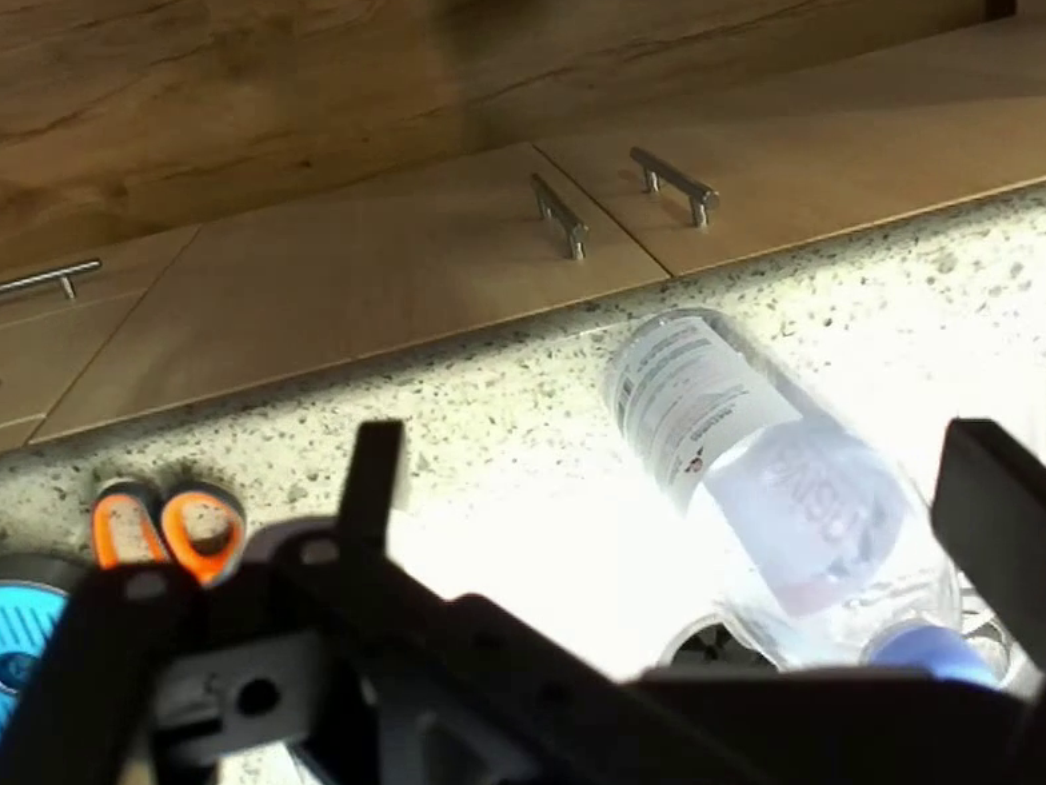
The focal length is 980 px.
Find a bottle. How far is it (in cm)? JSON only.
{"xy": [801, 506], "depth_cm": 32.0}
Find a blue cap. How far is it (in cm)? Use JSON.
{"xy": [925, 646], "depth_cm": 26.0}
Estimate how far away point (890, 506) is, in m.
0.317
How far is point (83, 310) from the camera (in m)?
0.845
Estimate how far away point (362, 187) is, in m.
1.188
